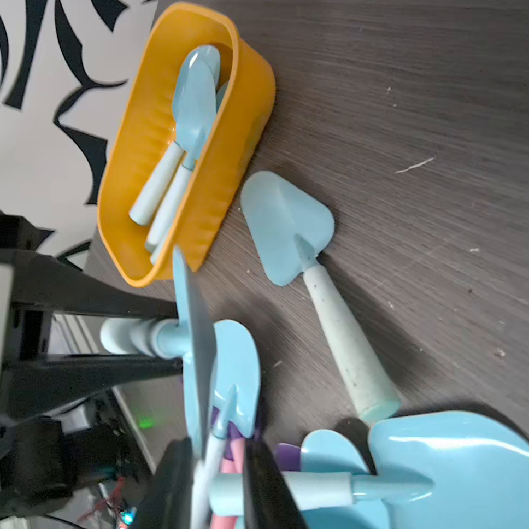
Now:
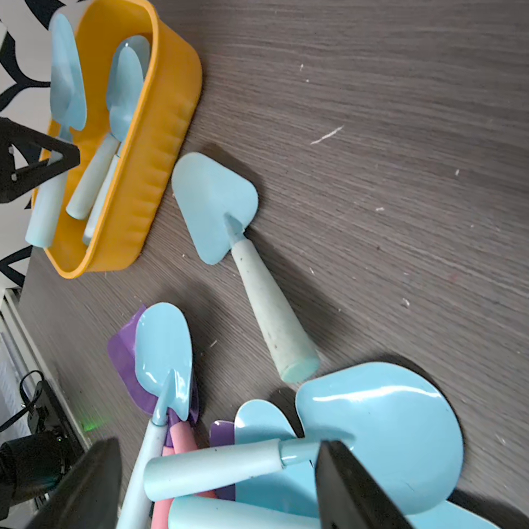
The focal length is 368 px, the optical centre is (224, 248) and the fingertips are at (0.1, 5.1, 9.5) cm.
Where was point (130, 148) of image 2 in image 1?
[201, 164]
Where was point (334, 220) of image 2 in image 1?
[419, 255]
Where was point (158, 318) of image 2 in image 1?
[223, 334]
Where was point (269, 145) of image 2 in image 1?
[348, 169]
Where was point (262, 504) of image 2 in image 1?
out of view
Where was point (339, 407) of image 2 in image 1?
[416, 450]
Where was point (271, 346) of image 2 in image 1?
[350, 383]
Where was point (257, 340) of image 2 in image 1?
[327, 368]
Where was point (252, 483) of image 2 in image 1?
[319, 512]
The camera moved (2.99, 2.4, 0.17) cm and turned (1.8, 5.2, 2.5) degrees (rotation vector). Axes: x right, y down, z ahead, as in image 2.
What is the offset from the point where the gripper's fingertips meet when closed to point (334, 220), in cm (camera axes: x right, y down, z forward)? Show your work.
Match in image 1: (419, 255)
Lens distortion: small
With the camera's turn undone = (419, 255) rotated by (-1.8, -5.2, -2.5) degrees = (379, 259)
Disparity in x = 379 - 334 = 45 px
Pixels from centre = 379 - 224 = 155 px
Depth = (focal length × move right - pixels from centre × move ahead) / disparity = (368 × 2.99 - 155 × 0.17) / 45 = (1100.32 - 26.35) / 45 = 1073.97 / 45 = 23.9 cm
Right of the camera = (x - centre x) × depth / focal length = (334 - 224) × 23.9 / 368 = 7.1 cm
Down from the camera = (y - centre y) × depth / focal length = (220 - 248) × 23.9 / 368 = -1.8 cm
From the fingertips = (right, down, depth) - fingertips = (7.1, -1.8, 23.9) - (0.1, 5.1, 9.5) = (7.0, -6.9, 14.4) cm
Between the fingers? no
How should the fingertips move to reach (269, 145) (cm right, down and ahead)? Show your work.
Match in image 1: (348, 169)
Lens distortion: small
With the camera's turn undone = (348, 169) rotated by (-1.8, -5.2, -2.5) degrees = (308, 178)
Disparity in x = 308 - 269 = 39 px
Pixels from centre = 308 - 224 = 84 px
Depth = (focal length × move right - pixels from centre × move ahead) / disparity = (368 × 2.99 - 84 × 0.17) / 39 = (1100.32 - 14.28) / 39 = 1086.04 / 39 = 27.8 cm
Right of the camera ≈ 3.4 cm
Down from the camera ≈ -7.3 cm
From the fingertips = (right, down, depth) - fingertips = (3.4, -7.3, 27.8) - (0.1, 5.1, 9.5) = (3.3, -12.4, 18.3) cm
Between the fingers? no
